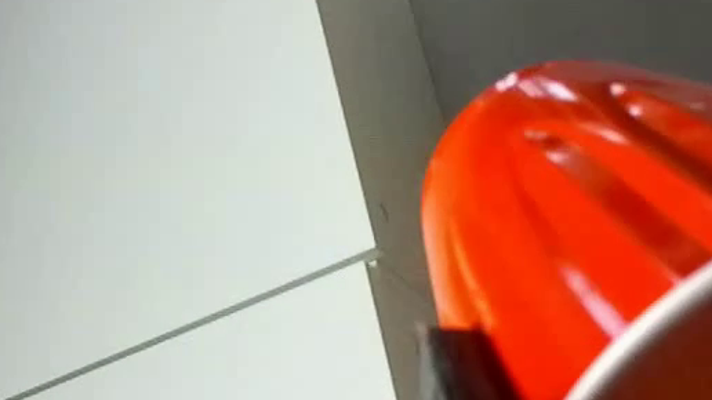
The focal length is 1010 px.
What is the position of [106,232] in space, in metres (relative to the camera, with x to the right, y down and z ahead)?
(-0.197, 0.026, 0.789)

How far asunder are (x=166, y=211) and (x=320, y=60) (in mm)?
165

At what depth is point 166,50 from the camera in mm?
840

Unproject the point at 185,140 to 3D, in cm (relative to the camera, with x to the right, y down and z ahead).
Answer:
(-13.5, -4.7, 79.5)

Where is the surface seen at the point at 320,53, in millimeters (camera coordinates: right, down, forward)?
(-28, -111, 785)

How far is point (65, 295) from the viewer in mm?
779

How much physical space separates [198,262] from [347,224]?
0.391ft

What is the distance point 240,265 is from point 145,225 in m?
0.10

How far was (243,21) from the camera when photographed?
82.3cm

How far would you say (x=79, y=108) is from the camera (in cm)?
85.2

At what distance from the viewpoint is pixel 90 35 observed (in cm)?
87.9

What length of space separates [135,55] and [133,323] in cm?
23.8

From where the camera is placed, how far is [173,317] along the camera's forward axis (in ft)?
2.40

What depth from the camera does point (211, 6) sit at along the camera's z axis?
84.1 centimetres

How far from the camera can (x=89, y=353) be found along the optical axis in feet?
2.45

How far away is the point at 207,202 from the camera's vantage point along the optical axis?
76.5 cm
